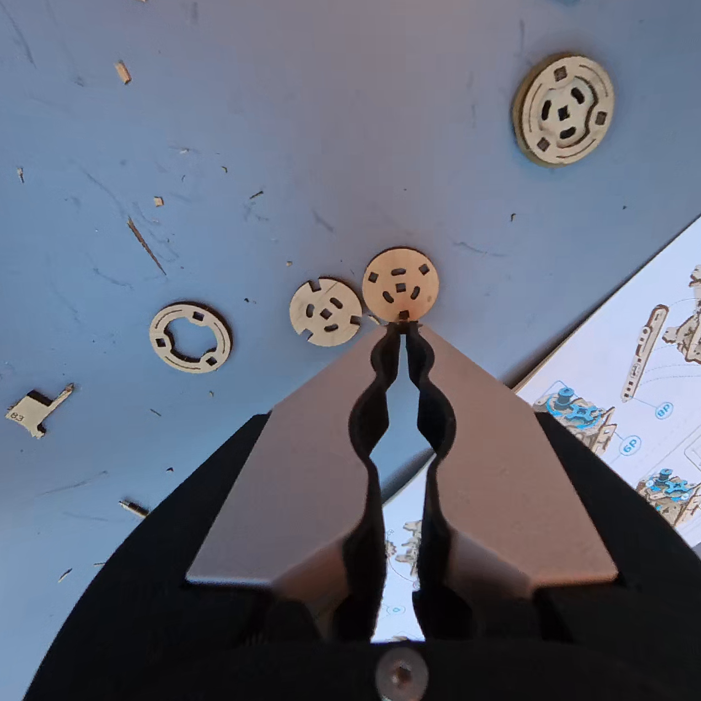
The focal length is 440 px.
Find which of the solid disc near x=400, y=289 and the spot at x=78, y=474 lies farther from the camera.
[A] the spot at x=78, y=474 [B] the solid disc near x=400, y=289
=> A
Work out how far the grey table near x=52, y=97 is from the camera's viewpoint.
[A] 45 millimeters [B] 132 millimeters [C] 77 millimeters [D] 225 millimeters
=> B
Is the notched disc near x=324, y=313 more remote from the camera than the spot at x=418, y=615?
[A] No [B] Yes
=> A
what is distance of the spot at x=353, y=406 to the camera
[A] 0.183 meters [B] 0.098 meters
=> B
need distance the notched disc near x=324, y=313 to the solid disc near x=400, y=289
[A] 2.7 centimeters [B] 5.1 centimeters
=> A
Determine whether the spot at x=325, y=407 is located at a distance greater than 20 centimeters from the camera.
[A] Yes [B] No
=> B
